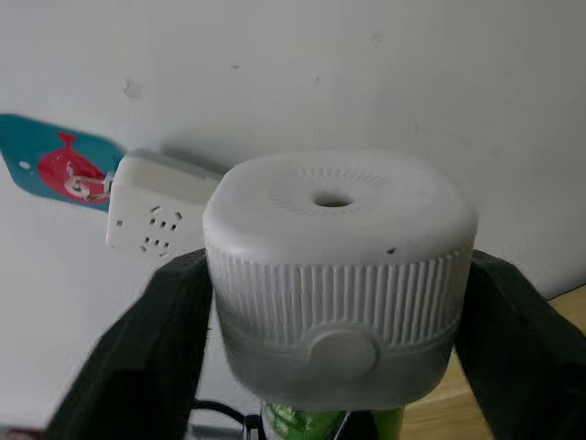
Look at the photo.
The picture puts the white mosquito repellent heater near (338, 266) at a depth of 6.4 centimeters.
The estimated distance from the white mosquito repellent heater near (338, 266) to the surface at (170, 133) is 19.2 centimeters.
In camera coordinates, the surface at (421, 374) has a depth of 7.6 centimeters.
